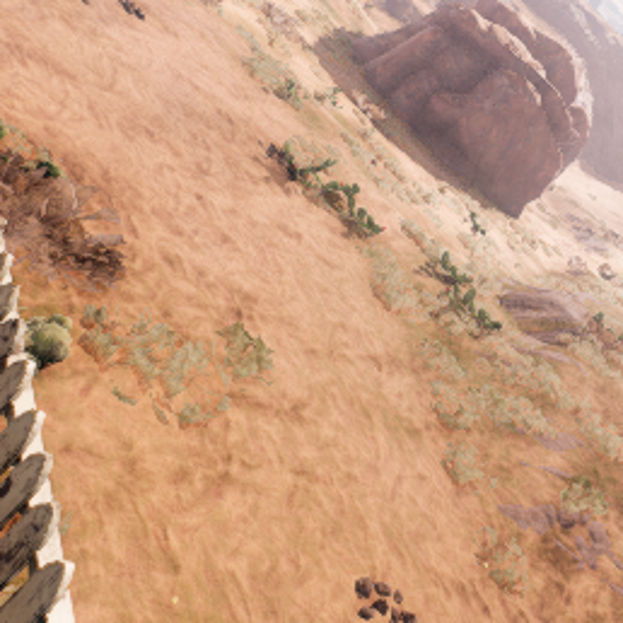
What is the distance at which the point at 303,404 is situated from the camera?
7.30m

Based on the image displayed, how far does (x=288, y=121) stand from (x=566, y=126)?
1317 centimetres

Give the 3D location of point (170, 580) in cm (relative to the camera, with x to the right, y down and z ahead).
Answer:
(-72, 145, 506)

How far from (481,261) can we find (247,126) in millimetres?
7265

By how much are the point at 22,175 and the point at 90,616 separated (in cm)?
313

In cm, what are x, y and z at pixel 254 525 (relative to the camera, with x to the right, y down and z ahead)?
(-31, 137, 582)

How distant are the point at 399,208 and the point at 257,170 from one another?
5221 mm

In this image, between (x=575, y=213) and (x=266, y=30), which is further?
(x=575, y=213)

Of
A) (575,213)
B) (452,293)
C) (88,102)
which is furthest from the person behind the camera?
(575,213)

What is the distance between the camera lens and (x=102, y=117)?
841 cm

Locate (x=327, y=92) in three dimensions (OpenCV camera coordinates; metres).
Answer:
(0.34, -4.77, 16.60)

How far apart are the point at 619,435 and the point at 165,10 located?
370 inches

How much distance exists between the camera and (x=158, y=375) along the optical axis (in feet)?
20.1

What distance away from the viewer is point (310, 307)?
28.7ft

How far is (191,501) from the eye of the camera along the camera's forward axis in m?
5.60

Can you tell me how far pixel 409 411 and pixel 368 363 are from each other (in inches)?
26.7

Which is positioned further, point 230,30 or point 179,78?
point 230,30

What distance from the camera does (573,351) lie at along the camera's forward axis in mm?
11822

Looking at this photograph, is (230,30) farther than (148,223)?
Yes

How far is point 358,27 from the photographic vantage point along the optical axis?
28950mm

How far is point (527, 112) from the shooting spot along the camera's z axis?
22.0 metres

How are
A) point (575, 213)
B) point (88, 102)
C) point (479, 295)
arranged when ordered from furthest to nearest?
1. point (575, 213)
2. point (479, 295)
3. point (88, 102)

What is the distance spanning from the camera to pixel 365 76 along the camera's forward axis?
23383 millimetres
